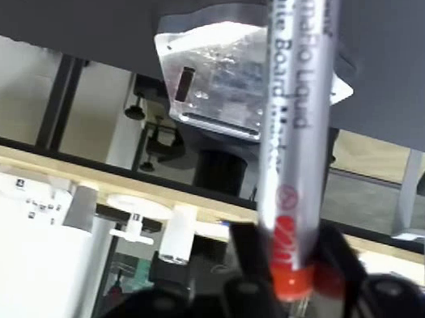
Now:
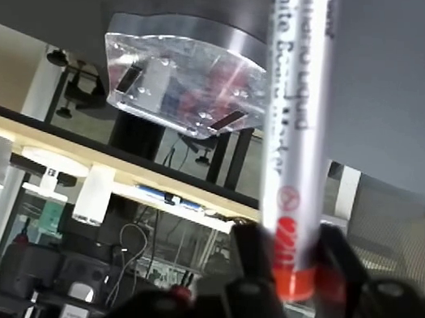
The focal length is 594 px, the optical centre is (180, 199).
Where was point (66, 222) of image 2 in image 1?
[156, 270]
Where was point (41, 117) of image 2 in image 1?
[124, 168]
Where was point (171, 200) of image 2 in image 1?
hidden
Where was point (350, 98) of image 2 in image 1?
[402, 64]
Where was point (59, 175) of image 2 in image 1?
[144, 221]
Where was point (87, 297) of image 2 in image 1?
out of view
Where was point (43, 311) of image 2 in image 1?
out of view
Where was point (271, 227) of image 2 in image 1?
moved
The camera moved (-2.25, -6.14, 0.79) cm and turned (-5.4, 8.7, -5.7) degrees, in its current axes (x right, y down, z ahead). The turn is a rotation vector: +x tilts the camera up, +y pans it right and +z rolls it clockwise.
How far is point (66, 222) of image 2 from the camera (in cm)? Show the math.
Same point in image 1: (156, 270)
Lens distortion: small
Corrected for the turn = (156, 270) rotated by (5.4, -8.7, 5.7) degrees = (61, 207)
Disparity in y = 207 − 222 = -15 px
Pixels from centre = 207 − 199 = 8 px
Depth = (focal length × move down − pixels from centre × move ahead) / disparity = (594 × (-6.14) − 8 × 0.79) / (-15) = (-3647.16 − 6.32) / (-15) = -3653.48 / (-15) = 243.6 cm
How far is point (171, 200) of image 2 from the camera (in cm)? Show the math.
Same point in image 1: hidden, so can't triangulate
Estimated depth ≈ 174.4 cm
